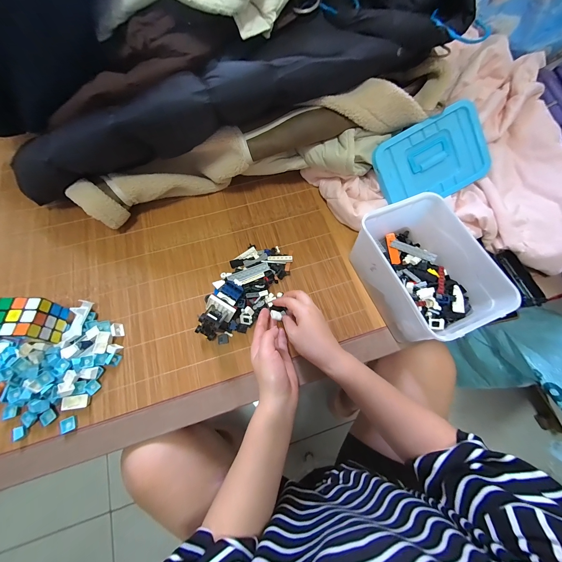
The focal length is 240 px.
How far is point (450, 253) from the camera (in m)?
0.36
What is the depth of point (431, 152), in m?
0.47
